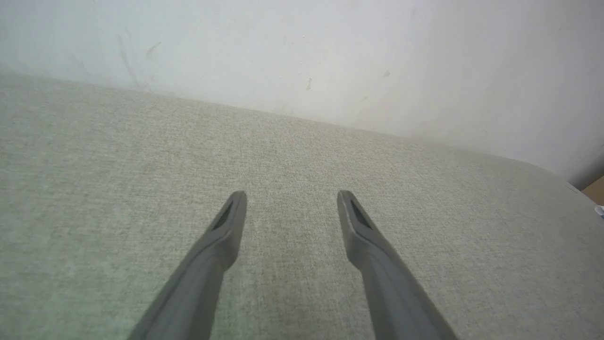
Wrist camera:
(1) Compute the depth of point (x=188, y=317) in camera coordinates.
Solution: The camera is 53mm from point (x=188, y=317).
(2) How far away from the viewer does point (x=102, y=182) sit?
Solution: I'd say 120mm.
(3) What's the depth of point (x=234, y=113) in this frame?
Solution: 226mm from the camera.
